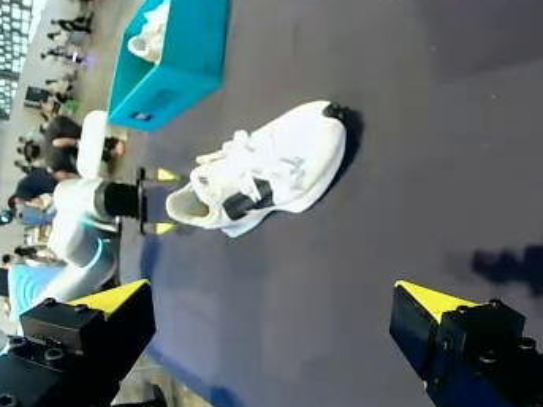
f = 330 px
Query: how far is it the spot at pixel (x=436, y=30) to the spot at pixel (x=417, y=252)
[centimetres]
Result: Taking depth into account, the spot at pixel (x=436, y=30) and the spot at pixel (x=417, y=252) are 24.6 cm apart.
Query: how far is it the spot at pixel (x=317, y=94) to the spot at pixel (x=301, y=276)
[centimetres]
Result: Taking depth into account, the spot at pixel (x=317, y=94) and the spot at pixel (x=301, y=276) are 24.8 cm apart.
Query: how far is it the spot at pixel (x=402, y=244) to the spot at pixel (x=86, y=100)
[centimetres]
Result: Taking depth into account, the spot at pixel (x=402, y=244) and the spot at pixel (x=86, y=100) are 678.2 cm apart.
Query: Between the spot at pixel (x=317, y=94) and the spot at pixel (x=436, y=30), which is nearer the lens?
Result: In the comparison between the spot at pixel (x=436, y=30) and the spot at pixel (x=317, y=94), the closer to the camera is the spot at pixel (x=436, y=30).
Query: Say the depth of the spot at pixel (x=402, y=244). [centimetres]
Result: The camera's distance to the spot at pixel (x=402, y=244) comes out to 33.3 cm.
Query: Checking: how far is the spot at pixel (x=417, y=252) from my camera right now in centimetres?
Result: From the lens, the spot at pixel (x=417, y=252) is about 32.1 cm away.
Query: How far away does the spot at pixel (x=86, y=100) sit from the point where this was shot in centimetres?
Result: Measured from the camera, the spot at pixel (x=86, y=100) is 559.0 cm away.
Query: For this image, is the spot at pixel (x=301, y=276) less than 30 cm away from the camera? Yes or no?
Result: No.
